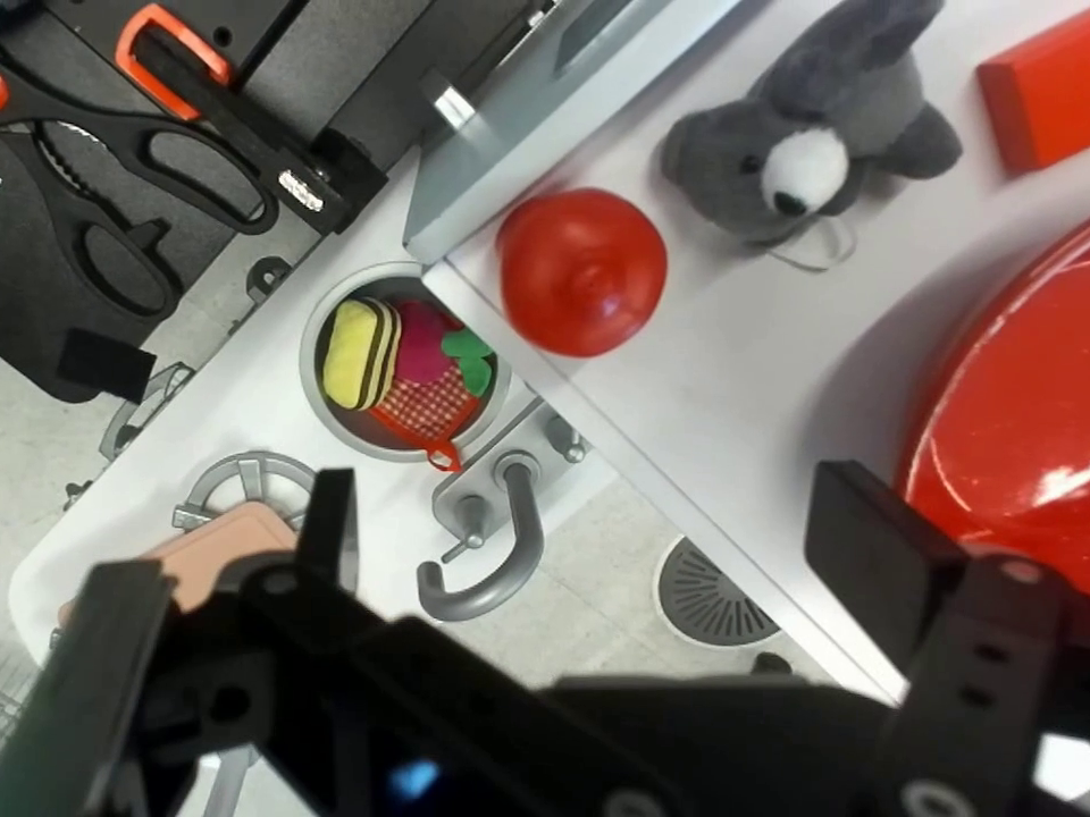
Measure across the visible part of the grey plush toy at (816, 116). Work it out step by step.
True size ~ 4.1 cm
Opposite edges: (788, 50), (853, 203)
Size in pixels = sqrt((853 - 788)**2 + (203 - 50)**2) = 166 px
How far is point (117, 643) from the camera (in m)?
0.100
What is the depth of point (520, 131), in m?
0.203
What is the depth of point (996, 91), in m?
0.209
